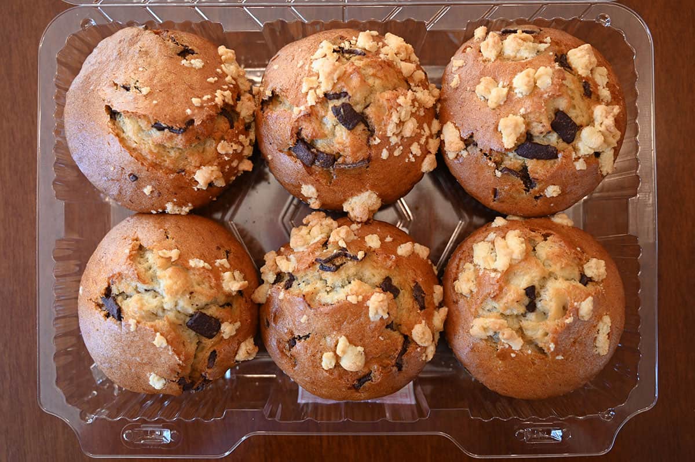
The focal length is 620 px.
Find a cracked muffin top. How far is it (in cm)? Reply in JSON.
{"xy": [347, 119], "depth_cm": 27.9}
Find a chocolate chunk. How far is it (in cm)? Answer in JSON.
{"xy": [337, 256], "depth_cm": 29.1}
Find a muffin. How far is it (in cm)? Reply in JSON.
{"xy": [350, 308], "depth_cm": 28.2}
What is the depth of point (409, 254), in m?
0.306
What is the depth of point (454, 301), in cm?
30.3
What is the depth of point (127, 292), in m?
0.283
